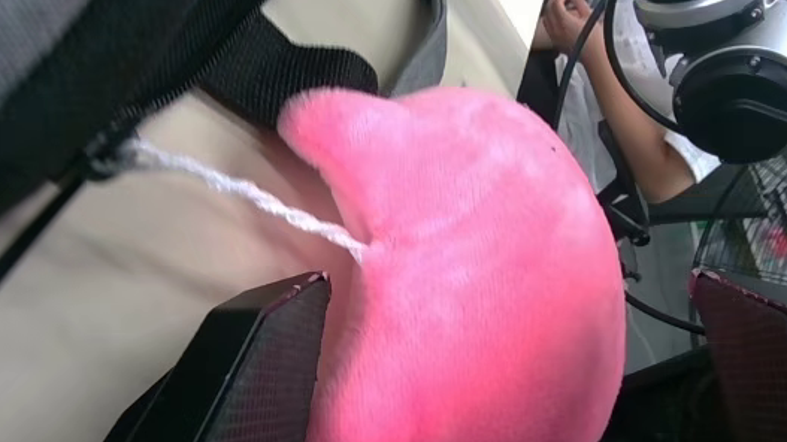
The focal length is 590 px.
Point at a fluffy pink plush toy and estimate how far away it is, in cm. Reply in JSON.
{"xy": [471, 387], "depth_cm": 10.0}
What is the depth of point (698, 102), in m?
0.291
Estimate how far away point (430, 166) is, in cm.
10.5
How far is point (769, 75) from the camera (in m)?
0.268
